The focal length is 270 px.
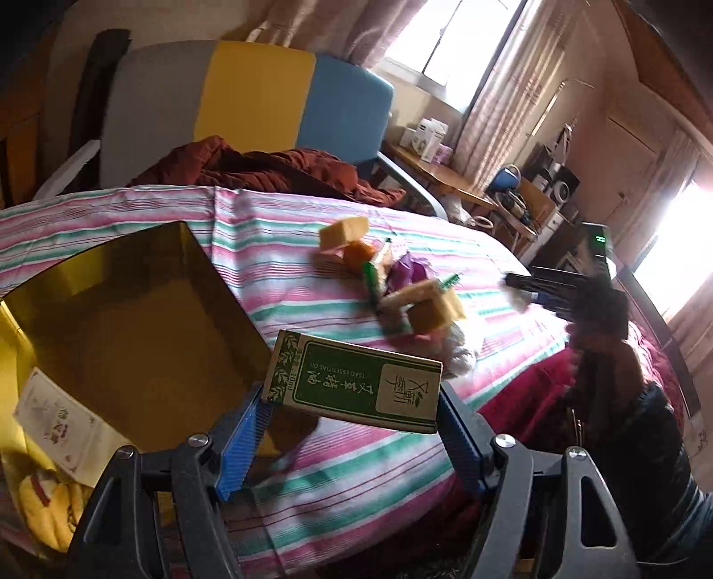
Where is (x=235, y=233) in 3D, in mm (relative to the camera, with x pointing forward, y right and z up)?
(379, -173, 118)

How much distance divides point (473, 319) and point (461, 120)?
161.5cm

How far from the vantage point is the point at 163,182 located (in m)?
0.435

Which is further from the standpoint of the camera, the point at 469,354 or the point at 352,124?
the point at 352,124

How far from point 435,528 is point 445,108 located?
1.845 meters

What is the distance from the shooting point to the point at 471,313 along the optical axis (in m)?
0.422

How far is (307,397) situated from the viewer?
10.2 cm

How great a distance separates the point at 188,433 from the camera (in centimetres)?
18.3

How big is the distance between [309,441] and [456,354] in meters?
0.206

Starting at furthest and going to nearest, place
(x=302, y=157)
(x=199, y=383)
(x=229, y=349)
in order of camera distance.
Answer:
(x=302, y=157)
(x=229, y=349)
(x=199, y=383)

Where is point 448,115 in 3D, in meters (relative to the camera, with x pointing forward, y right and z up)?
(1.281, 0.600, 1.198)

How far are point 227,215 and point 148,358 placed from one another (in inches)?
10.88

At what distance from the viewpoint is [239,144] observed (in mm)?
780

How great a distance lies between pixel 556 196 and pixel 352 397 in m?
2.723

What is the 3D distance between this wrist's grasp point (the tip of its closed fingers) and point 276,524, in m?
0.146

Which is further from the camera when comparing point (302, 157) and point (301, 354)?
point (302, 157)

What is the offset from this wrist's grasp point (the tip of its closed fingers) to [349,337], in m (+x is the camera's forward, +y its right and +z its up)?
(0.181, -0.001, 0.004)

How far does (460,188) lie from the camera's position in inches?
43.85

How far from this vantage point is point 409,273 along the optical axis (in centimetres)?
38.7

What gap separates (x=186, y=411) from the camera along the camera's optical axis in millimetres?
195

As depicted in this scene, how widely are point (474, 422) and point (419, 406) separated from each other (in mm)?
24

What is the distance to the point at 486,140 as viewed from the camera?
1249mm

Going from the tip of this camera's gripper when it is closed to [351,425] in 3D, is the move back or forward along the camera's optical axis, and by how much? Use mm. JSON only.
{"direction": "forward", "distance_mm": 110}

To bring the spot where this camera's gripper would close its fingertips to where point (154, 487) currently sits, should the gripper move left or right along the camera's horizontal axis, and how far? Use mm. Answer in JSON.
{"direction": "left", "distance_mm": 63}

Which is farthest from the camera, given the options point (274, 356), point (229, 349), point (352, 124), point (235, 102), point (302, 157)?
point (352, 124)

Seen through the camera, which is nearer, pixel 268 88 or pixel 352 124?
pixel 268 88

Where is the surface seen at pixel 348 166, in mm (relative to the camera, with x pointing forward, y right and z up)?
(650, -4, 380)
